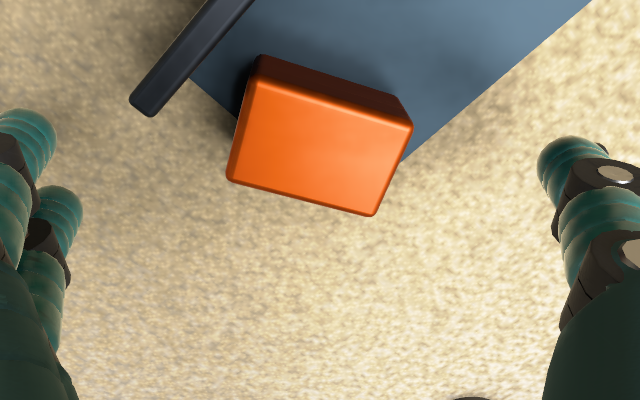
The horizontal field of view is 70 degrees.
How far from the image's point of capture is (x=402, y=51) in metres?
0.147

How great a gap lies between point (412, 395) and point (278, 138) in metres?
0.172

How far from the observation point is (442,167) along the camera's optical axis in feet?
0.557

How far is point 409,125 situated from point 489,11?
48 mm

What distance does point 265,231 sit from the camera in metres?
0.180

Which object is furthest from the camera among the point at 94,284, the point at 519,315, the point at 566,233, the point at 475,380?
the point at 475,380

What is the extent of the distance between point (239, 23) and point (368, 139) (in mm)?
54

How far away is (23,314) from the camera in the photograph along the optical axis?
0.201 ft

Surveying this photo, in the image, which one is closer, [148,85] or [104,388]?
[148,85]

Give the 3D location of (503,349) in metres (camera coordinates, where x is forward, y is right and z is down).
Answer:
(0.223, 0.090, 0.073)

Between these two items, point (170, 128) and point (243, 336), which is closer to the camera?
point (170, 128)

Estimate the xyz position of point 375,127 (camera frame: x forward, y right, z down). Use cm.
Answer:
(13.0, 1.6, -2.1)

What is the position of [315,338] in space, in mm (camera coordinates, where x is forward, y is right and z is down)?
(213, -2, 65)

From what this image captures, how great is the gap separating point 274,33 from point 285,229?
7.4cm

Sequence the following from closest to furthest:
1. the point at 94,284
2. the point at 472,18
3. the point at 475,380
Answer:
the point at 472,18 → the point at 94,284 → the point at 475,380

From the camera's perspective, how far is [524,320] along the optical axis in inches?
8.39

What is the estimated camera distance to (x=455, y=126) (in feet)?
0.530

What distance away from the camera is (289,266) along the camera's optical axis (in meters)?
0.190

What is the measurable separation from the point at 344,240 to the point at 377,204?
44mm

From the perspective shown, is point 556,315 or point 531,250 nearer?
point 531,250

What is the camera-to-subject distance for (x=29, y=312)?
2.45 inches

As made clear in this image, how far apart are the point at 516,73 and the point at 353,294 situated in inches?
4.29

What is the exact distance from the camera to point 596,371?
0.061 m
